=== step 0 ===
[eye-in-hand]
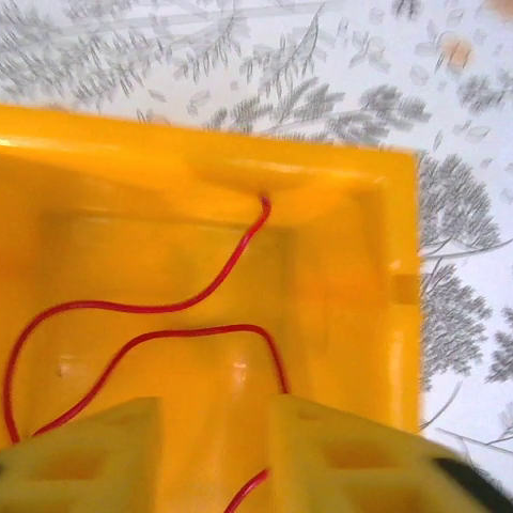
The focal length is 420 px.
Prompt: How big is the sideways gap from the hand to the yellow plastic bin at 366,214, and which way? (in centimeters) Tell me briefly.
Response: Something like 4 cm right.

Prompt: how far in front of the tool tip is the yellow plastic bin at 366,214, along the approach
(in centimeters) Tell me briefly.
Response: The yellow plastic bin at 366,214: 3 cm.

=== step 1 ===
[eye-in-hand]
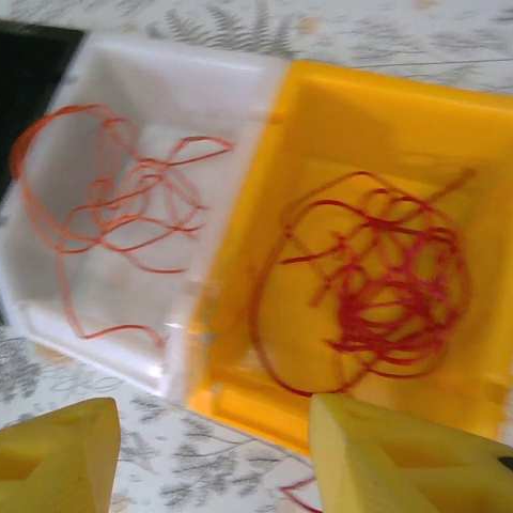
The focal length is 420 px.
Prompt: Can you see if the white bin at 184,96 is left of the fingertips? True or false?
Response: true

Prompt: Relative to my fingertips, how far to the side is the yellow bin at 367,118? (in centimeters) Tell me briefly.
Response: 8 cm right or so.

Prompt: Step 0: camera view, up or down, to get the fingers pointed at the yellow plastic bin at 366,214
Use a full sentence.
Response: It has to go up to point at the yellow plastic bin at 366,214.

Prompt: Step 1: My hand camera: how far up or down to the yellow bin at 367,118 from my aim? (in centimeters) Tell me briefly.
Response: 5 cm up in the wrist view.

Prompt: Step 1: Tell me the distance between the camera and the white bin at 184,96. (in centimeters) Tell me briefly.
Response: Maybe 25 cm.

